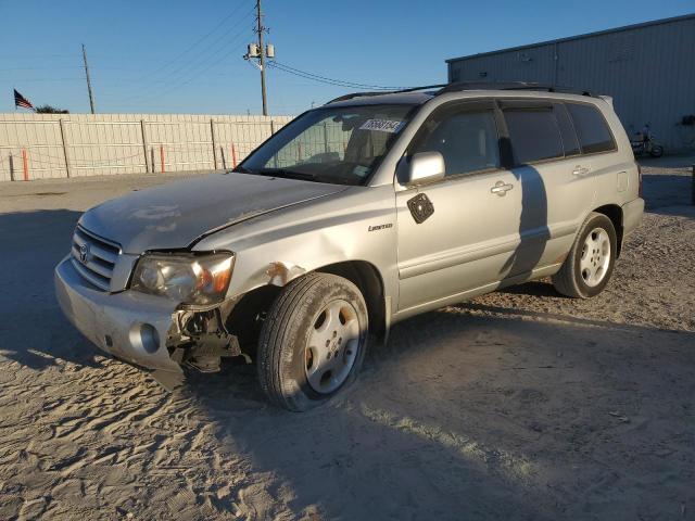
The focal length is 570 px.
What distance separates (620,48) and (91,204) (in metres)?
24.4

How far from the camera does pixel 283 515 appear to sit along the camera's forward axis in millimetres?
2332

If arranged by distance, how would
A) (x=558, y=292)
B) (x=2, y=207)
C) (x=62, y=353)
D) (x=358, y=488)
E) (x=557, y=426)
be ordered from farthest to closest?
(x=2, y=207), (x=558, y=292), (x=62, y=353), (x=557, y=426), (x=358, y=488)

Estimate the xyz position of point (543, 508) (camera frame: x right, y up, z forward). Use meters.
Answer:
(0.80, -1.01, 2.32)

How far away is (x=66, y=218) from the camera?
33.6 feet

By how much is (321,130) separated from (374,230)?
1.42 m

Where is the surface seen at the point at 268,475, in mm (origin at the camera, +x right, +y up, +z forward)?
(-356, -976, 2592)

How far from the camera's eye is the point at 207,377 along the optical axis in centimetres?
361

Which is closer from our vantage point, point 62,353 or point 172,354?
point 172,354

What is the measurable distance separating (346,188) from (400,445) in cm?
149

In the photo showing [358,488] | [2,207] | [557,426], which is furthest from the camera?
[2,207]

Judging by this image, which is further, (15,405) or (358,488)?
(15,405)

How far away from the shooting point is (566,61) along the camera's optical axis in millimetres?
28531

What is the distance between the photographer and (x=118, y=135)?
2388 cm

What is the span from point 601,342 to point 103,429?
3269 mm

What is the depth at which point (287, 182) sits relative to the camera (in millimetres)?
3635

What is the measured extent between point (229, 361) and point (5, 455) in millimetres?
1140

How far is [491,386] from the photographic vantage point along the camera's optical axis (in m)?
3.42

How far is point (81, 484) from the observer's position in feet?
8.31

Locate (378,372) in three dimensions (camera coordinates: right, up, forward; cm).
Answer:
(20, -71, 364)

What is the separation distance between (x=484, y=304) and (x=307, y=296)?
96.0 inches

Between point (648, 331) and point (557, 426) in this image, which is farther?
point (648, 331)

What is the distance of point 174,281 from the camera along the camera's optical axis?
2.79m
